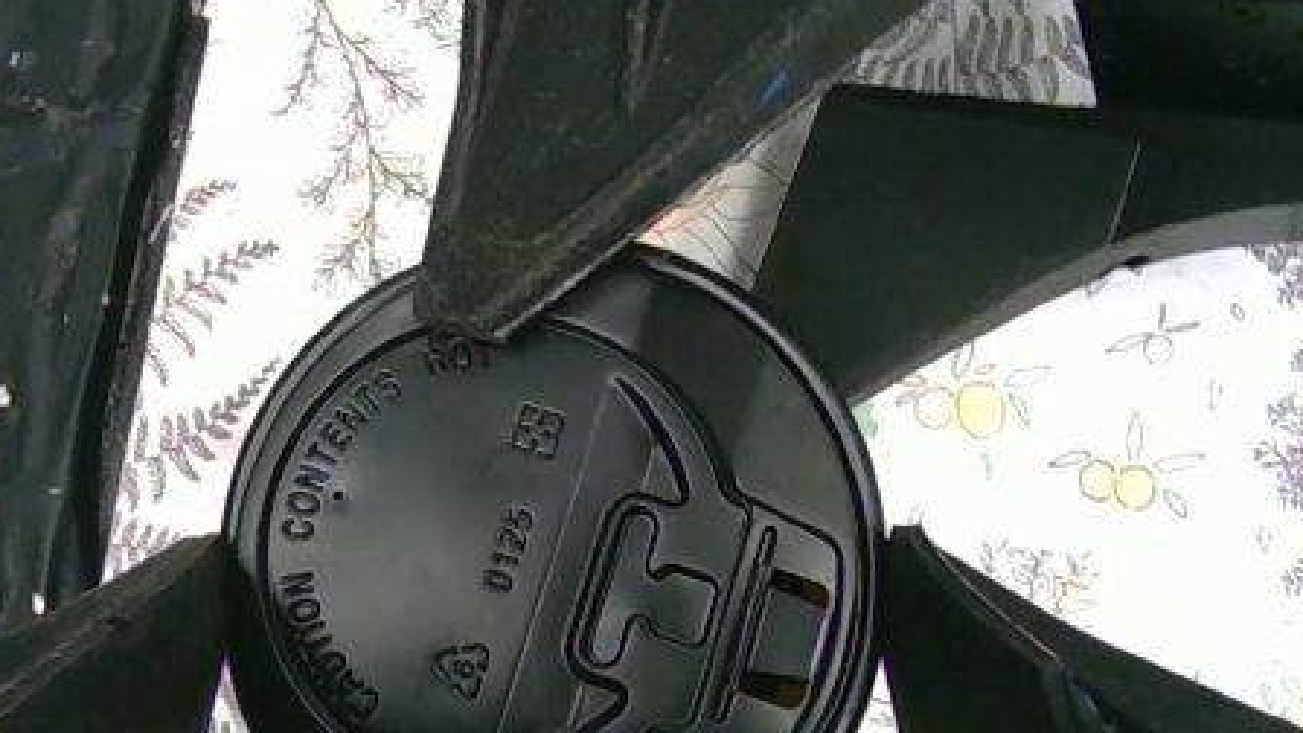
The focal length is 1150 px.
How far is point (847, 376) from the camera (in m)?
0.21
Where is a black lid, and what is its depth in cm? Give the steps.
Pixel: (556, 647)
Edge pixels: (255, 592), (875, 579)
Size in the image = √((875 - 255)² + (592 - 579)²) = 620 px
Physical size ≈ 7.7 cm
Distance = focal length · physical size / size in the image = 1150 · 7.7 / 620 = 14.3 cm
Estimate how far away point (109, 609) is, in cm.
11.5
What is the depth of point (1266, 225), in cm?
19.2
